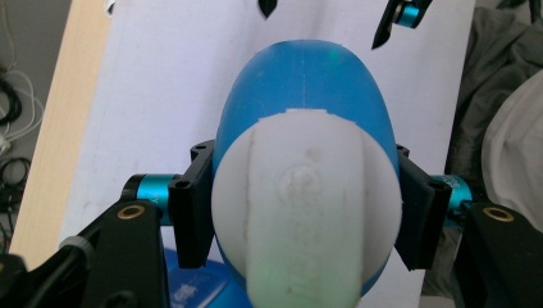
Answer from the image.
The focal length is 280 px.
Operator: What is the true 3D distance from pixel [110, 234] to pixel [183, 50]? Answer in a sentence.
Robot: The distance from pixel [110, 234] to pixel [183, 50] is 39.1cm.
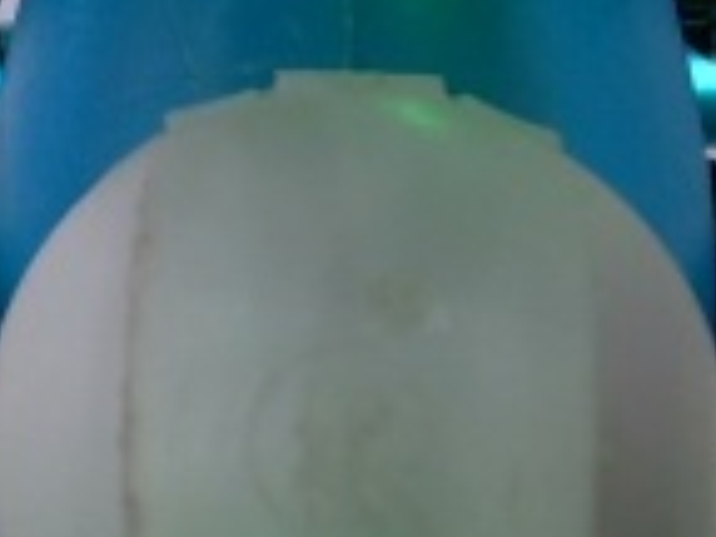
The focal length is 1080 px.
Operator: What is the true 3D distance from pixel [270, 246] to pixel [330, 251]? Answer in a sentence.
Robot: The distance from pixel [270, 246] to pixel [330, 251] is 0.3cm.
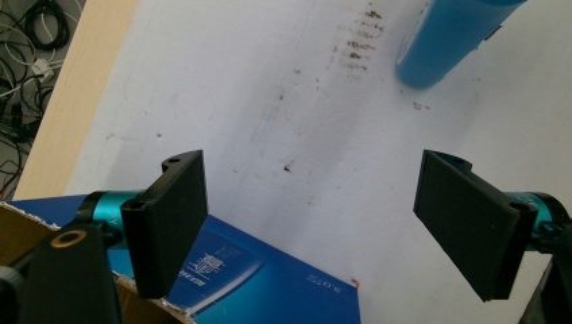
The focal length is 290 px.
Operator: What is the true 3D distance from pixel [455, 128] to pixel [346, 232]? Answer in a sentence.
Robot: The distance from pixel [455, 128] to pixel [346, 232] is 14.7cm.
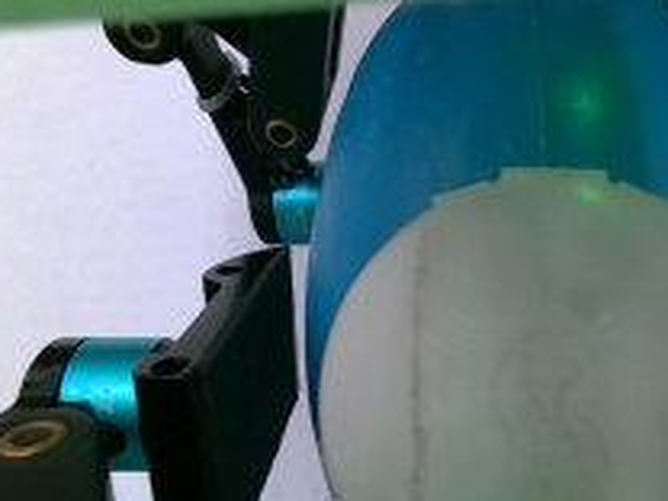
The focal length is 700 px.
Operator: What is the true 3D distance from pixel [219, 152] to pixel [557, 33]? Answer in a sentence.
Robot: The distance from pixel [219, 152] to pixel [557, 33] is 29.8cm.
